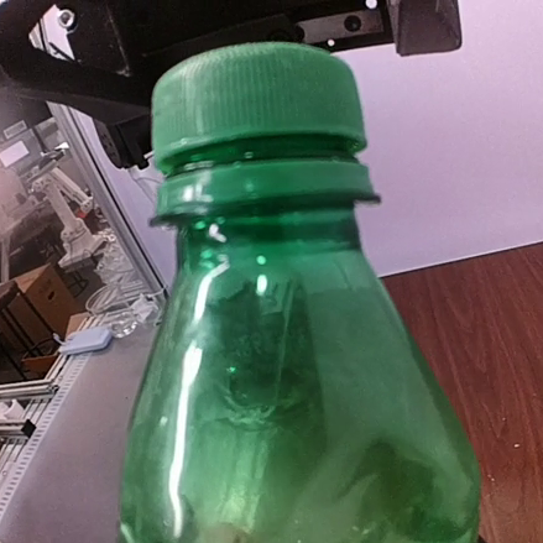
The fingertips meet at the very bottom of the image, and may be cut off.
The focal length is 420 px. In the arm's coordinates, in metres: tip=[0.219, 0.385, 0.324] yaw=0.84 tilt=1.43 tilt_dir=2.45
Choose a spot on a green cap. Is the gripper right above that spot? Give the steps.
Green cap: at (261, 111)
Where the gripper would land: (303, 519)
Error right in the picture ≈ 0.020 m (measured in the arm's xy plane; from this camera angle, the point appears left of the landing spot)
Error up in the picture ≈ 0.012 m
Picture right, in the arm's axes = (cos(yaw), sin(yaw)) = (cos(0.84), sin(0.84)) = (0.667, 0.745)
Picture up, in the arm's axes = (-sin(yaw), cos(yaw)) = (-0.745, 0.667)
Move = error right × picture right + error up × picture up = 0.020 × (0.667, 0.745) + 0.012 × (-0.745, 0.667) = (0.004, 0.023) m
Goal = tip + move = (0.219, 0.385) + (0.004, 0.023) = (0.223, 0.408) m
Distance to move = √(0.004² + 0.023²) = 0.023 m
Lined up (within 0.02 m)? 0.023 ≥ 0.02, so no
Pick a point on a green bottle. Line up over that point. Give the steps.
Green bottle: at (299, 458)
Where the gripper would land: (303, 519)
Error right in the picture ≈ 0.015 m
Error up in the picture ≈ -0.018 m (measured in the arm's xy plane; from this camera angle, the point appears above the landing spot)
Picture right, in the arm's axes = (cos(yaw), sin(yaw)) = (cos(0.84), sin(0.84)) = (0.667, 0.745)
Picture up, in the arm's axes = (-sin(yaw), cos(yaw)) = (-0.745, 0.667)
Move = error right × picture right + error up × picture up = 0.015 × (0.667, 0.745) + (-0.018) × (-0.745, 0.667) = (0.023, -0.001) m
Goal = tip + move = (0.219, 0.385) + (0.023, -0.001) = (0.242, 0.384) m
Distance to move = √(0.023² + (-0.001)²) = 0.023 m
Lined up already (within 0.02 m)? 0.023 ≥ 0.02, so no
